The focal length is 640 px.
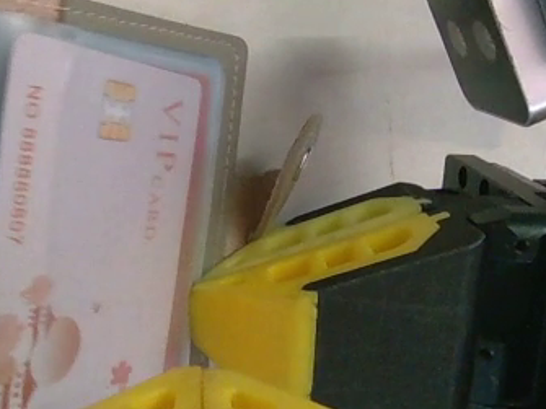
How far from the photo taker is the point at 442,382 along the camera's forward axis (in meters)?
0.138

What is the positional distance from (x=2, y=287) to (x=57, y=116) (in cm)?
3.3

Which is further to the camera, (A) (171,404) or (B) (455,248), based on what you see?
(B) (455,248)

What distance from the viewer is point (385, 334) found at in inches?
5.32

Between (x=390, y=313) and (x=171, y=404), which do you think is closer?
(x=171, y=404)

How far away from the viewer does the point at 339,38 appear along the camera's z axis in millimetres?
205

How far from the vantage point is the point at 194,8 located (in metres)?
0.151

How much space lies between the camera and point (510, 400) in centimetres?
14.9

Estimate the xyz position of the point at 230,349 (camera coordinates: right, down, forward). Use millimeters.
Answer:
(-10, 32, 146)

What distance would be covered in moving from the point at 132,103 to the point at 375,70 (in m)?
0.120

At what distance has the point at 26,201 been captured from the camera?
113 millimetres

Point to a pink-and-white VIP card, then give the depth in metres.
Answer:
(88, 245), 0.127 metres

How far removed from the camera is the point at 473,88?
0.514 ft

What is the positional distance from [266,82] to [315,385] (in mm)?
84

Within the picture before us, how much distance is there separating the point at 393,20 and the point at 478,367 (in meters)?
0.134

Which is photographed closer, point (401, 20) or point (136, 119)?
point (136, 119)

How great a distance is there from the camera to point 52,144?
0.116 metres

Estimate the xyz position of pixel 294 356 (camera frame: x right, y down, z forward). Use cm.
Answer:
(0.4, 3.1, 13.4)
